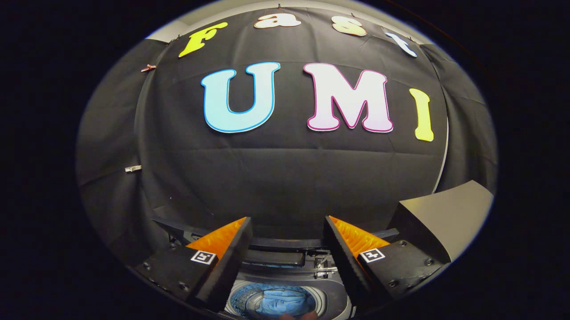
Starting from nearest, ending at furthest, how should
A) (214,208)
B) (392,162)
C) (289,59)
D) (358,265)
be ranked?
(358,265), (289,59), (392,162), (214,208)

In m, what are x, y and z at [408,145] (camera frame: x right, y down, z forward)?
(0.539, -0.108, 0.494)

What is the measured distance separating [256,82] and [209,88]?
0.204 m

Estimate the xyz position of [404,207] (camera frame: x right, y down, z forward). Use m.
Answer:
(0.192, 0.081, 0.178)

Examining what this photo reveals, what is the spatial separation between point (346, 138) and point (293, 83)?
308 mm

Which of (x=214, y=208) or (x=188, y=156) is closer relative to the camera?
(x=188, y=156)

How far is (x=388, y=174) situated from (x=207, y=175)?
0.765 metres

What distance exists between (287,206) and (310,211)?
0.096 metres

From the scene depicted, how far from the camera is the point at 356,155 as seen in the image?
0.515m

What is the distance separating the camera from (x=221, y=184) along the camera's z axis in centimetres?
54.7

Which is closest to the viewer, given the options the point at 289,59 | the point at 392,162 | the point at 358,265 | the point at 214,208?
the point at 358,265

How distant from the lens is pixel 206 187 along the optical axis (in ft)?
1.813

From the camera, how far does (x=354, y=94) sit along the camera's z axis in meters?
0.459

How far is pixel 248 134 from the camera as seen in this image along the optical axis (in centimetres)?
50.2

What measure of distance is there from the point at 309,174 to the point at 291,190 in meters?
0.095

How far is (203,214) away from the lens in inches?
23.30

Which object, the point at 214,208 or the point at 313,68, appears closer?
the point at 313,68

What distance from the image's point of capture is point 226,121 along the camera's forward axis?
19.23 inches

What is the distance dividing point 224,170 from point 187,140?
23.1 centimetres

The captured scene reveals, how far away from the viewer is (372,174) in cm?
52.9

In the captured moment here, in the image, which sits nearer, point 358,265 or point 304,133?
point 358,265

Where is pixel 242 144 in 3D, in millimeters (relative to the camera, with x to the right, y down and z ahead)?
(-169, -91, 510)

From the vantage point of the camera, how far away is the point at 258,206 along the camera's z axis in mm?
569
